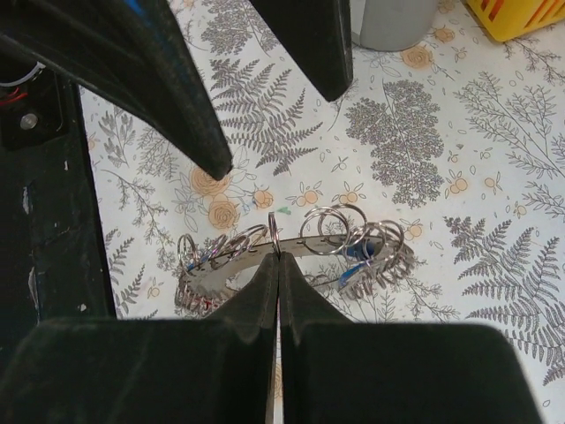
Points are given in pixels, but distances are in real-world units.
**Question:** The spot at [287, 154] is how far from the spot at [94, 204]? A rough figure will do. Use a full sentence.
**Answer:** The real-world distance between the spot at [94, 204] and the spot at [287, 154] is approximately 20 centimetres.

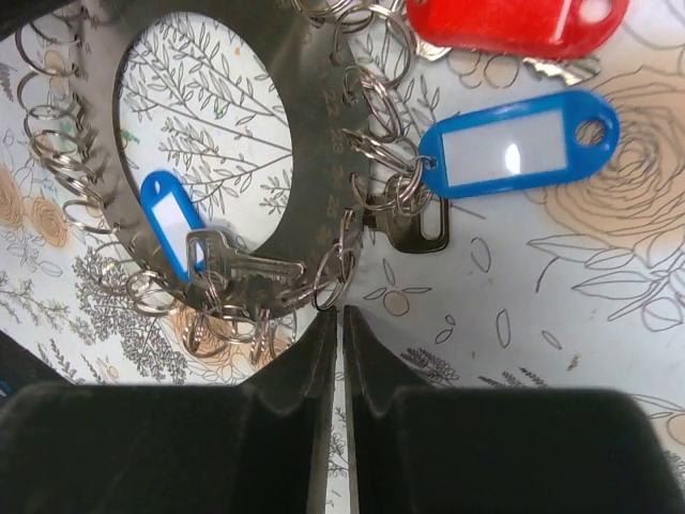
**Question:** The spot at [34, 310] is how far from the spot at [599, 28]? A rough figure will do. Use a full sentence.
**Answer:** The real-world distance between the spot at [599, 28] and the spot at [34, 310] is approximately 31 centimetres.

